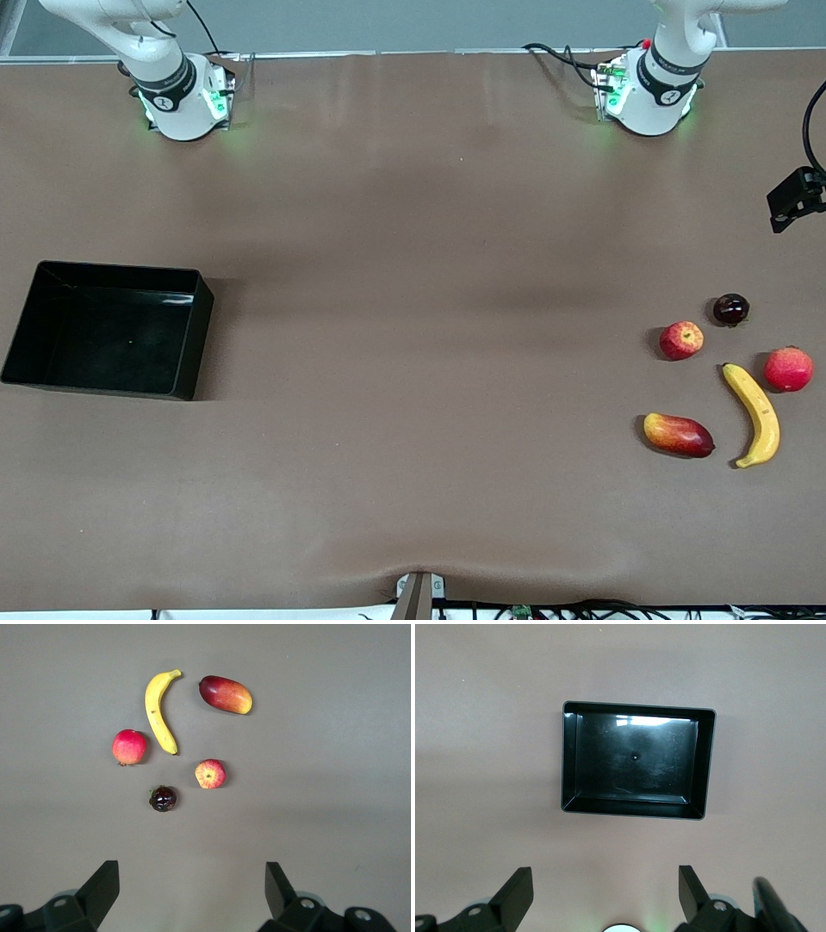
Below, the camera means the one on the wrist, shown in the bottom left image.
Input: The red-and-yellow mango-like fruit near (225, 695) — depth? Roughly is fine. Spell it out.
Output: Five hundred twenty millimetres.
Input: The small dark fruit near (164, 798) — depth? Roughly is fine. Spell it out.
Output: Five hundred seventy-two millimetres.
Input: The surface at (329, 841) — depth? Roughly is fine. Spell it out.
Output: Five hundred ninety-seven millimetres.
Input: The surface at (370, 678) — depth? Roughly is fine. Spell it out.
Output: Five hundred thirty-nine millimetres.
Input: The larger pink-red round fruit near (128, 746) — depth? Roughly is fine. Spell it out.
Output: Five hundred forty-four millimetres.
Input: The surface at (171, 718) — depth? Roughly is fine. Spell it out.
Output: Five hundred ninety-two millimetres.
